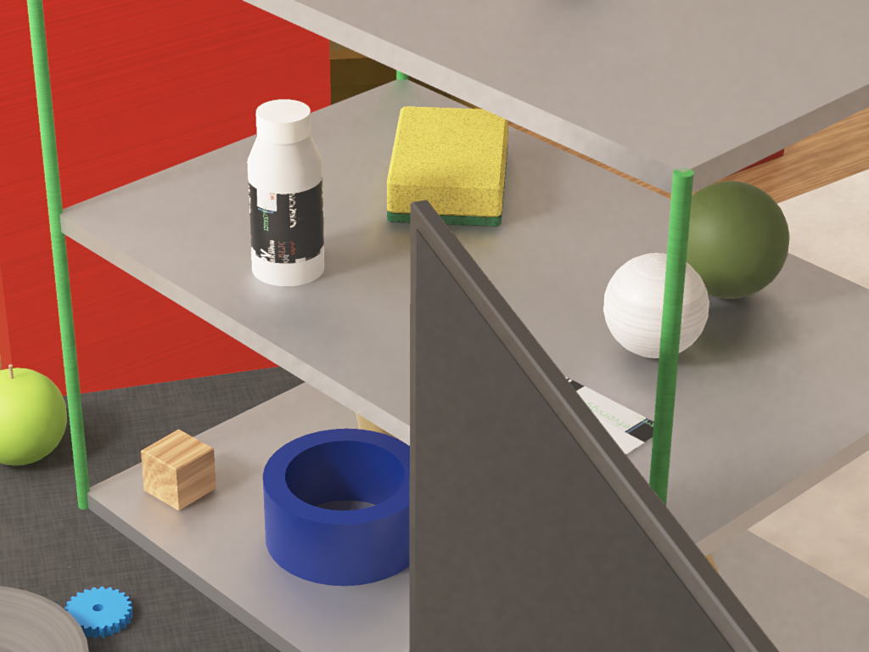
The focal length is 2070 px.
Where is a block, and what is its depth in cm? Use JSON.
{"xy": [178, 469], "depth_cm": 134.1}
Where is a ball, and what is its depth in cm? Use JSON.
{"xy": [644, 305], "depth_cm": 109.4}
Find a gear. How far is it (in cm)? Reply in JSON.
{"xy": [100, 611], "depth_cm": 127.6}
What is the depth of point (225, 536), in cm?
133.5
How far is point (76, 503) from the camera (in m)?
1.39
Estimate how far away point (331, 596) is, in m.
1.28
